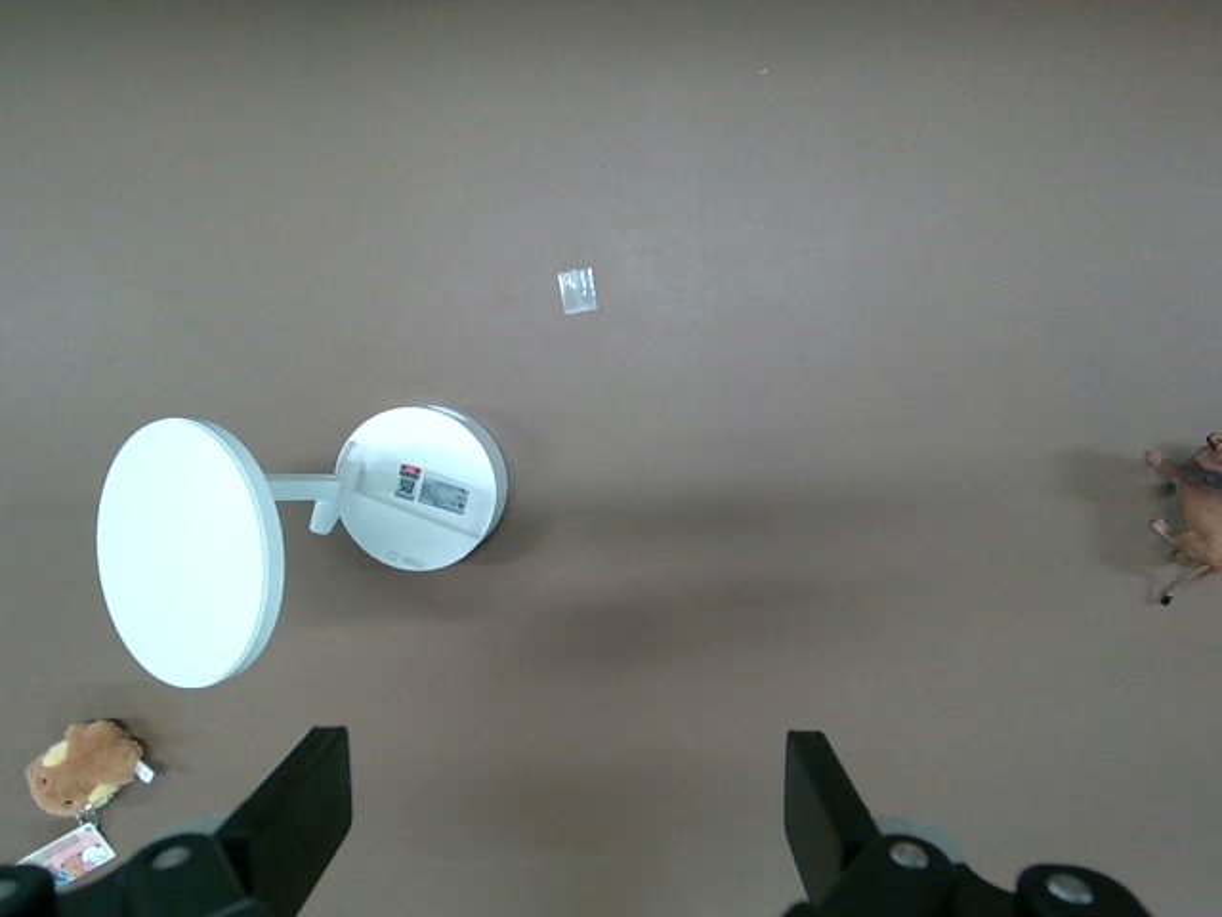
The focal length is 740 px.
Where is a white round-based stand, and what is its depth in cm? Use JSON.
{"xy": [188, 520], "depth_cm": 30.8}
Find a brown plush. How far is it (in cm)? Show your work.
Pixel: (83, 768)
Endpoints: (59, 744), (111, 798)
Size in the image = √((111 − 59)² + (798 − 744)²) = 75 px
Actual size ≈ 5.7 cm
Distance from the camera = focal length × actual size ÷ size in the image = 740 × 5.7 ÷ 75 = 56.2 cm
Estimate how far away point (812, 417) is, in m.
0.527
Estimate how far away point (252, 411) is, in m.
0.551
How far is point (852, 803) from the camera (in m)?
0.119
